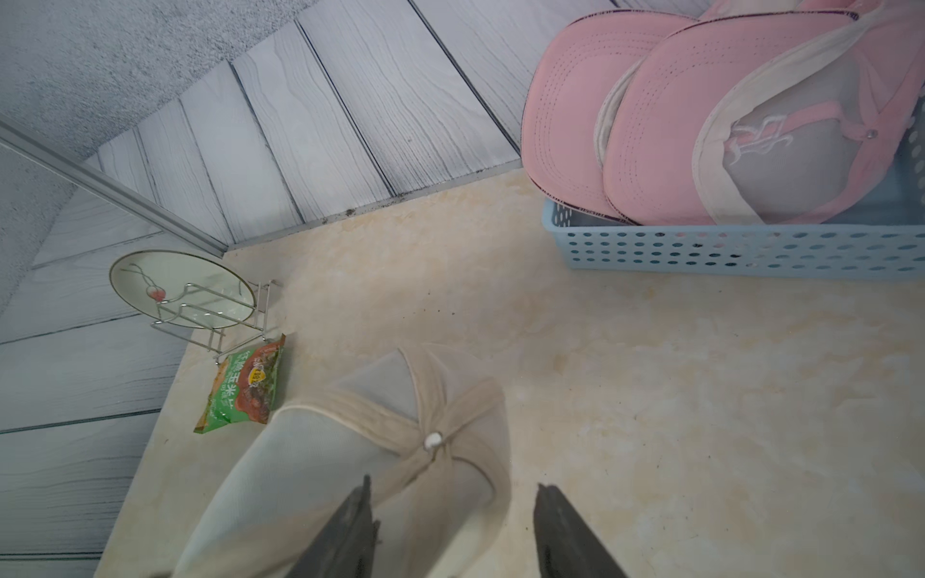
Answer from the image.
Assuming grippers parked at each side edge of the image and the closer one picks things up, will the right gripper pick up the blue basket at pixel x=836, y=249? Answer: Yes.
If we cropped this photo down to only its right half, would the part of the blue basket at pixel x=836, y=249 still be in it? Answer: Yes.
